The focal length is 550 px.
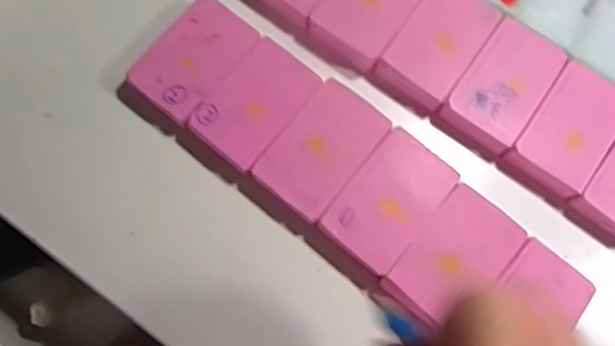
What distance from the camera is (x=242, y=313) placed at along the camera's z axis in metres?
0.29

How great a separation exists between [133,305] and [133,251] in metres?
0.03

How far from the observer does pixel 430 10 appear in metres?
0.31

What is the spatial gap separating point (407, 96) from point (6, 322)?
0.960 ft

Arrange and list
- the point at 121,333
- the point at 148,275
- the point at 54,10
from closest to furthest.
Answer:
1. the point at 148,275
2. the point at 54,10
3. the point at 121,333

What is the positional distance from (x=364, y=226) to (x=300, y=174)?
4.3 cm

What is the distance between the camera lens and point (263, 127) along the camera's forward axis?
0.29m

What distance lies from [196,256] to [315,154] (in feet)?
0.28

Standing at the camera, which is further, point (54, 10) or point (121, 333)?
point (121, 333)

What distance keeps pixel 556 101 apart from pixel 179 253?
223 mm

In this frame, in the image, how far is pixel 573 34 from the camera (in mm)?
323

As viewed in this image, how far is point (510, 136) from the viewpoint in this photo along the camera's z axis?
11.70 inches

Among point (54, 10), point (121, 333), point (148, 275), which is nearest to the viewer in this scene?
point (148, 275)

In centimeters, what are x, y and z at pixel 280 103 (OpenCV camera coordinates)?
(-1.4, -3.8, 29.6)

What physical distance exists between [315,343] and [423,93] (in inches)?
5.88

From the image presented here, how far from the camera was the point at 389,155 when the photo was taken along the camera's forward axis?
0.29m

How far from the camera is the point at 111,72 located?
31.7cm

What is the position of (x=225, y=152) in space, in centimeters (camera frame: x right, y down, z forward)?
(-4.3, -1.1, 28.9)

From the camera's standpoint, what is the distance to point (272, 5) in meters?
0.31

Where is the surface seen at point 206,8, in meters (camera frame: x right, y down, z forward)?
(-0.058, -0.093, 0.309)

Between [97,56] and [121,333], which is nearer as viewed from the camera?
[97,56]

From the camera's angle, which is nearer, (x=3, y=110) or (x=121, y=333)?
(x=3, y=110)

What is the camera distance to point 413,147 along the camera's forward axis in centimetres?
29.4
